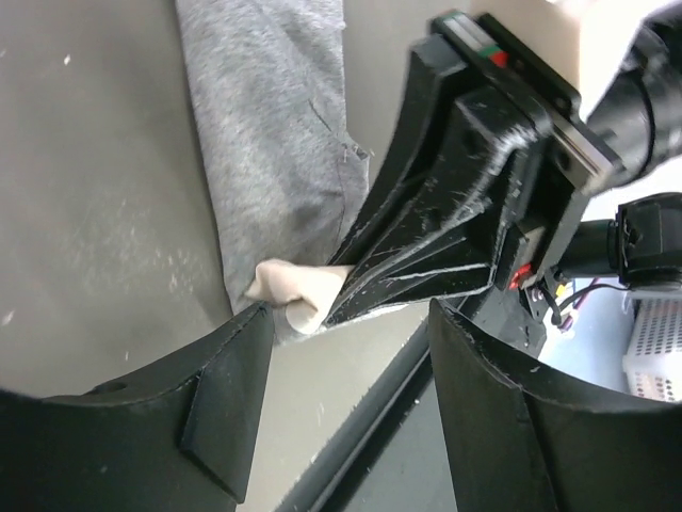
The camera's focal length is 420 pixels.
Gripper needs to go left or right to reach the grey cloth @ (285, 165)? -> left
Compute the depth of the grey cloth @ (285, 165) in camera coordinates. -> 20.8 cm
